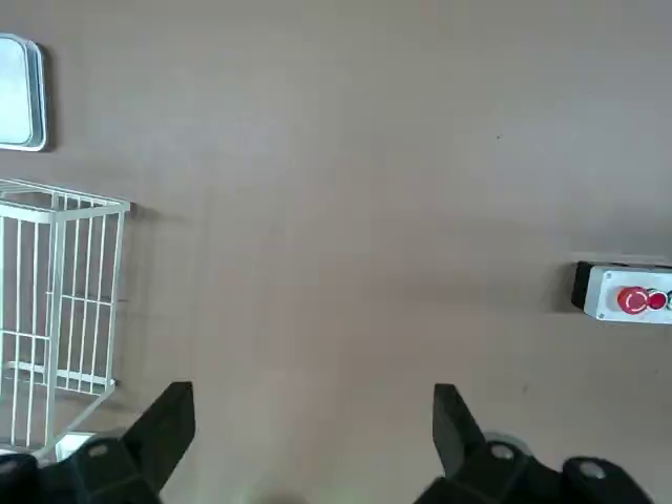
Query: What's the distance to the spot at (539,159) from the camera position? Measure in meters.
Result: 0.583 m or so.
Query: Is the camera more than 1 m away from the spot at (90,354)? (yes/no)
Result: no
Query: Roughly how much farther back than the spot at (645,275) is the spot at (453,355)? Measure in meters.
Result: The spot at (453,355) sits 0.101 m further back.
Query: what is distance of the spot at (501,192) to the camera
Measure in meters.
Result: 0.594 m from the camera.
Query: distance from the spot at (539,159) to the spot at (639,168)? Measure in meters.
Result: Roughly 0.147 m in a straight line.
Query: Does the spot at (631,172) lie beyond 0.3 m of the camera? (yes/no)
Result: yes
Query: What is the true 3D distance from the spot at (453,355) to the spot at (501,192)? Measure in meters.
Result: About 0.261 m apart.
